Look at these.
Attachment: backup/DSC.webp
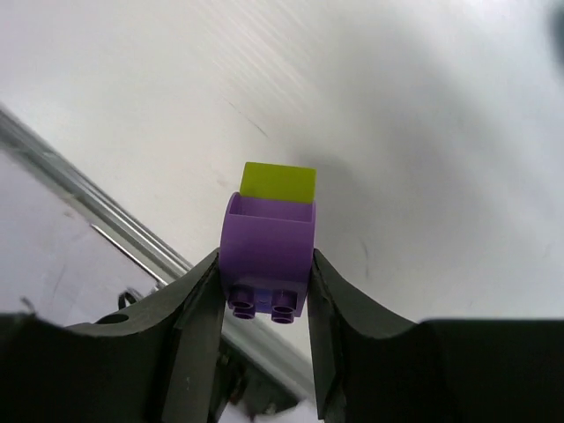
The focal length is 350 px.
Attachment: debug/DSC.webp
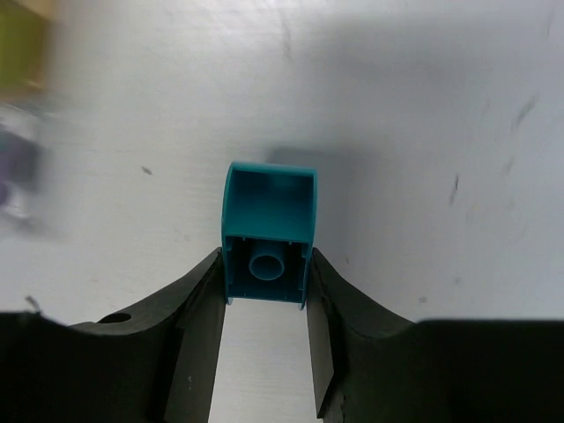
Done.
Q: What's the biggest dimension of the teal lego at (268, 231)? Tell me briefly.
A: 54 mm.
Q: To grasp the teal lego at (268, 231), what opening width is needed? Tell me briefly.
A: Close to 33 mm.
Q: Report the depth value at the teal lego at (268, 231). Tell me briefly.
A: I'd estimate 124 mm.
